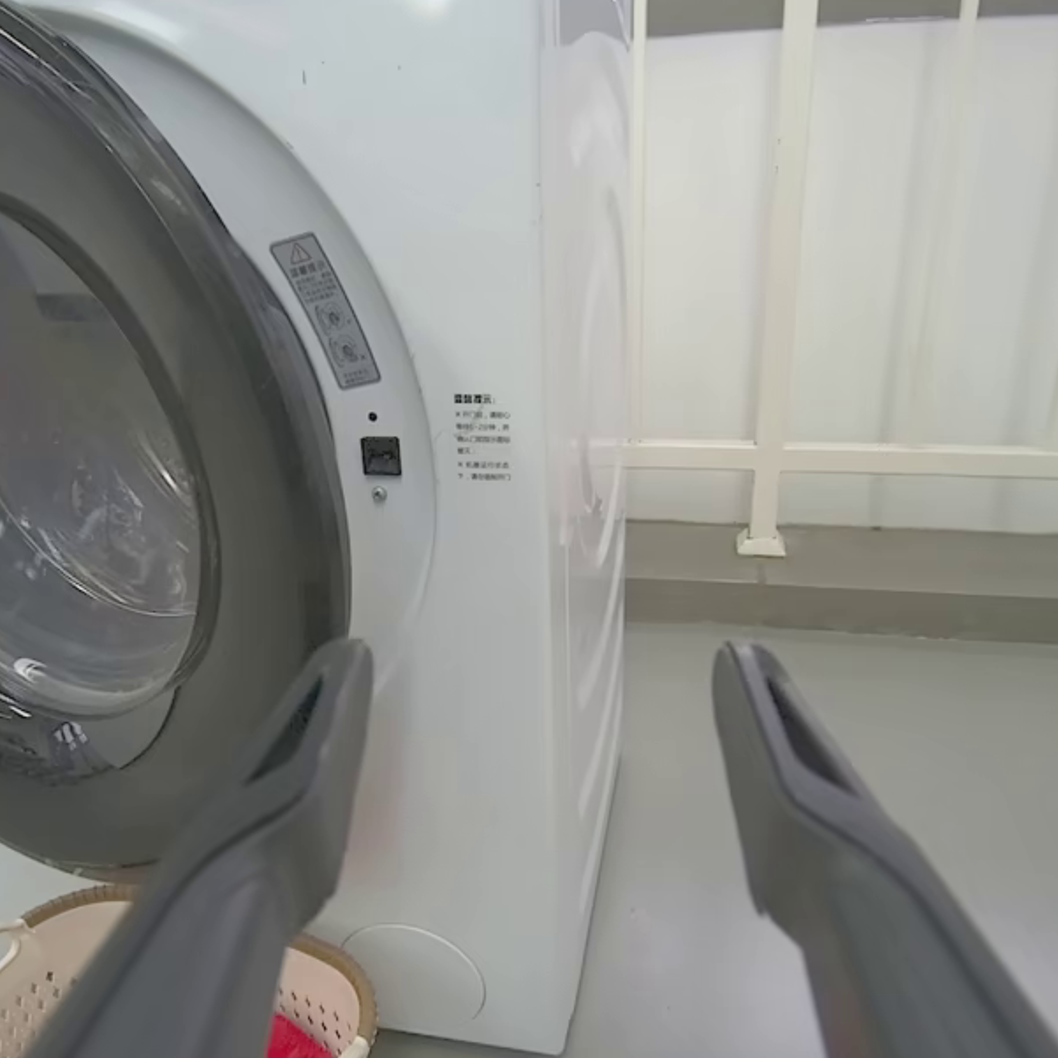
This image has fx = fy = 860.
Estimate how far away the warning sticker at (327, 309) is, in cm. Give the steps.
Physical size ≈ 8.5 cm
Endpoints: (291, 237), (366, 385)
Size in the image = sqrt((366 - 291)^2 + (385 - 237)^2) = 166 px
Depth = focal length * physical size / size in the image = 860 * 8.5 / 166 = 44.0 cm
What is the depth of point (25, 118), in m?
0.386
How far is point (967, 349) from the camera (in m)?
1.209
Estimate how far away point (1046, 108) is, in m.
1.090
